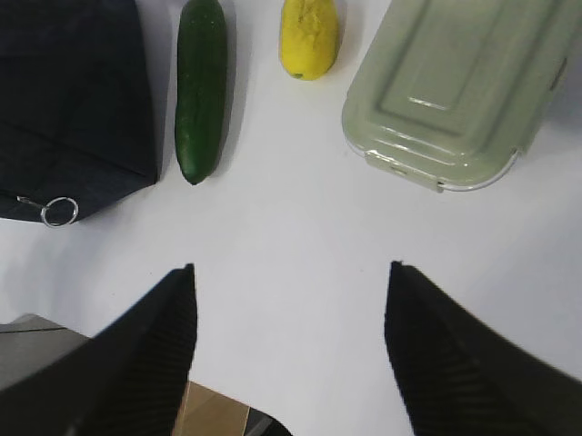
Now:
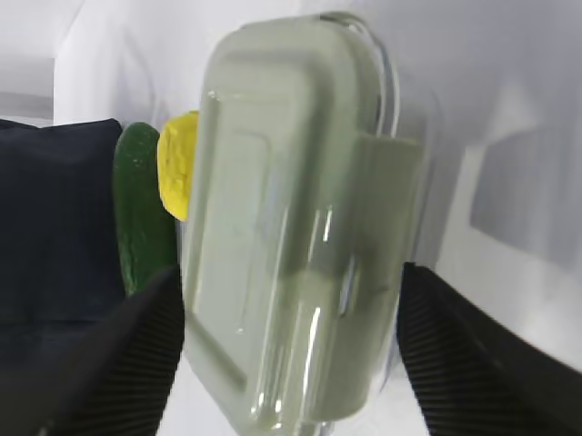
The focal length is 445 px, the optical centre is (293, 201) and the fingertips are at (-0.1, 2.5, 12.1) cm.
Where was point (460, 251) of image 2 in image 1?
out of view
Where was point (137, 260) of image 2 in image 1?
[203, 106]
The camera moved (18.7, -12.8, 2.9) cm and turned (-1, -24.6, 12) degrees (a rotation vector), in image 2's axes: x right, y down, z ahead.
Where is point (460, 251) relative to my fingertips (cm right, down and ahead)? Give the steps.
Same point in image 1: out of view, so can't triangulate
Depth ≈ 15.1 cm
Right of the camera = (x − centre x) × depth / focal length = (460 − 293) × 15.1 / 445 = 5.7 cm
Down from the camera = (y − centre y) × depth / focal length = (251 − 201) × 15.1 / 445 = 1.7 cm
Offset = (right, down, depth) − fingertips = (5.7, 1.7, 15.1) − (-0.1, 2.5, 12.1) = (5.8, -0.8, 3.0) cm
Between the fingers? no
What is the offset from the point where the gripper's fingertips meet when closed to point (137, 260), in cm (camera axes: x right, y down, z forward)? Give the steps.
Same point in image 1: (203, 106)
Lens distortion: small
With the camera's turn undone = (203, 106) rotated by (1, 24.6, -12) degrees = (377, 99)
Disparity in x = 377 − 137 = 240 px
Pixels from centre = 377 − 293 = 84 px
Depth = (focal length × move right − pixels from centre × move ahead) / disparity = (445 × 18.7 − 84 × 2.9) / 240 = (8321.5 − 243.6) / 240 = 8077.9 / 240 = 33.7 cm
Right of the camera = (x − centre x) × depth / focal length = (137 − 293) × 33.7 / 445 = -11.8 cm
Down from the camera = (y − centre y) × depth / focal length = (260 − 201) × 33.7 / 445 = 4.5 cm
Offset = (right, down, depth) − fingertips = (-11.8, 4.5, 33.7) − (-0.1, 2.5, 12.1) = (-11.7, 2.0, 21.6) cm
Between the fingers? no
